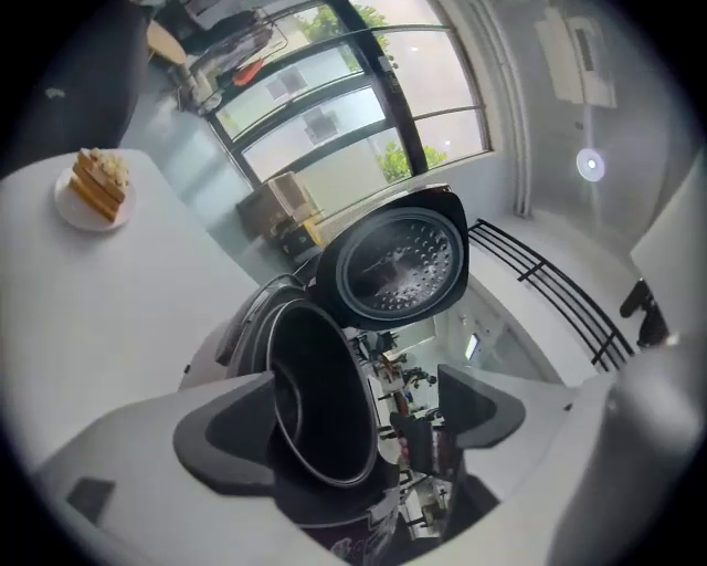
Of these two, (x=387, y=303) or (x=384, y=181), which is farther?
(x=384, y=181)

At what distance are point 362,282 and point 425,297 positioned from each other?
0.465 ft

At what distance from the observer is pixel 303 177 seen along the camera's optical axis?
227.6cm

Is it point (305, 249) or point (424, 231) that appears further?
point (305, 249)

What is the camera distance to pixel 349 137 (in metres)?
2.025

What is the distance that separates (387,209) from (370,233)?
0.042 metres

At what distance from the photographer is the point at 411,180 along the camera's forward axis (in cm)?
241.9

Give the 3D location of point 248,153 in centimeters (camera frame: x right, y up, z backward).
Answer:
(-167.5, 207.4, -187.6)

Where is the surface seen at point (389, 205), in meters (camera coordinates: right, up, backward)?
(0.043, 0.110, -0.206)

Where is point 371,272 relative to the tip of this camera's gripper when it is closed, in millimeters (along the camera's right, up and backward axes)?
(18, 79, -174)

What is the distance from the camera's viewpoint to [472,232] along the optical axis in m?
3.029

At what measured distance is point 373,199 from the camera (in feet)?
8.736

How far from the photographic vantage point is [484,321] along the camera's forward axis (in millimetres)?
2355

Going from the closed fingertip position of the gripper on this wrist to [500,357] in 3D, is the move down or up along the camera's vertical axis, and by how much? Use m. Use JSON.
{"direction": "down", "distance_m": 1.107}

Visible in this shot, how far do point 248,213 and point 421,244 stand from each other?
2.181 meters

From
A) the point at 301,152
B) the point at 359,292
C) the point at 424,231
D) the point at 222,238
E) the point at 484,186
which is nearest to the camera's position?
the point at 424,231

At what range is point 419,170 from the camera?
2.438 metres

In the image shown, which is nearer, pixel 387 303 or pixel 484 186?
pixel 387 303

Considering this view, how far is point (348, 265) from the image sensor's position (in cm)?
26.7

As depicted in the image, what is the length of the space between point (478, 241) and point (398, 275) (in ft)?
12.201

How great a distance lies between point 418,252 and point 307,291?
0.199 meters

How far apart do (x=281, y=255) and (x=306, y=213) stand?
0.710m

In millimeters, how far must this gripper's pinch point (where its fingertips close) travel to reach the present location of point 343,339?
204

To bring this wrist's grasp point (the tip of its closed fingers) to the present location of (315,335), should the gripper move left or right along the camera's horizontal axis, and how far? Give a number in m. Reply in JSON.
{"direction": "left", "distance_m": 0.083}

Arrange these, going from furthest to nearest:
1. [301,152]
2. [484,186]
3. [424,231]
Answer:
[484,186] → [301,152] → [424,231]

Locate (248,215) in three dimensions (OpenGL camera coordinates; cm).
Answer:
(-130.2, 87.0, -169.6)

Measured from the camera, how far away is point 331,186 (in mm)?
2447
